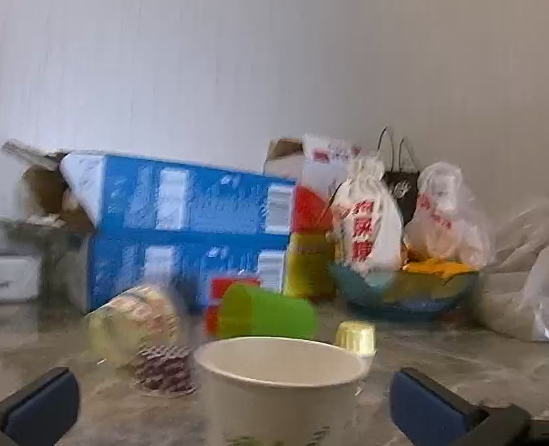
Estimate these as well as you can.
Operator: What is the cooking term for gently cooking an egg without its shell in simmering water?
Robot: Poaching
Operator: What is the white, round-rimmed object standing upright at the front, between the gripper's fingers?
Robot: It is a paper cup.
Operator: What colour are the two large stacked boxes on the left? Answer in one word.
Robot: Blue
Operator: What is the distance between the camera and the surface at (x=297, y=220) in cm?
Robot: Approx. 79.2 centimeters.
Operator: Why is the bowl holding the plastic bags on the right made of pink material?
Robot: It isn't pink; the bowl is blue.
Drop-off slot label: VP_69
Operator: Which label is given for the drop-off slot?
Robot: The drop-off slot is labelled VP_69.
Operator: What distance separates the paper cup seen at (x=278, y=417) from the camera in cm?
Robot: Approx. 16.7 centimeters.
